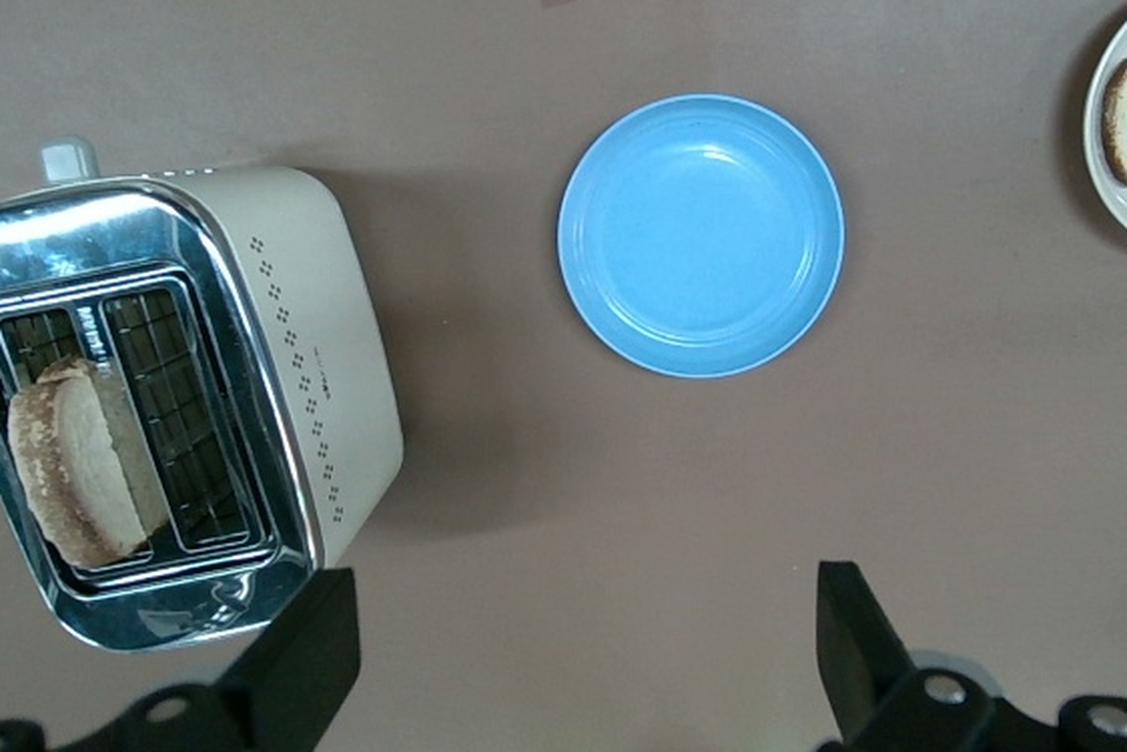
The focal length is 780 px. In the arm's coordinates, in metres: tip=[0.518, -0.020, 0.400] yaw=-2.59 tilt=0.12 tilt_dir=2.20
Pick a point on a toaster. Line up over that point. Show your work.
Toaster: pixel (209, 287)
Going straight down, the gripper lands at: (622, 261)
Offset right in the picture: about -0.200 m
Offset up in the picture: about 0.022 m, after correcting for the viewing angle (in raw pixels, the point is below the landing spot)
Picture right, in the arm's axes = (cos(yaw), sin(yaw)) = (cos(-2.59), sin(-2.59)) = (-0.852, -0.524)
Picture up, in the arm's axes = (-sin(yaw), cos(yaw)) = (0.524, -0.852)
Move = offset right * picture right + offset up * picture up = -0.200 * (-0.852, -0.524) + 0.022 * (0.524, -0.852) = (0.182, 0.086) m
Goal = tip + move = (0.518, -0.020) + (0.182, 0.086) = (0.700, 0.066) m
Distance to move = sqrt(0.182^2 + 0.086^2) = 0.201 m
Lined up to begin with (within 0.02 m)? 0.201 >= 0.02, so no
